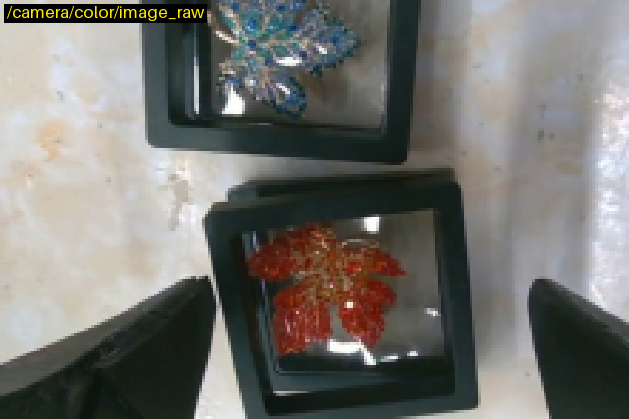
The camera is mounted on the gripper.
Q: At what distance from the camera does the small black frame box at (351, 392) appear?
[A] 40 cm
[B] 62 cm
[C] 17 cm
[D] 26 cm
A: [C]
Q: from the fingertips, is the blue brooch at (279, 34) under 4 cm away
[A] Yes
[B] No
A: [B]
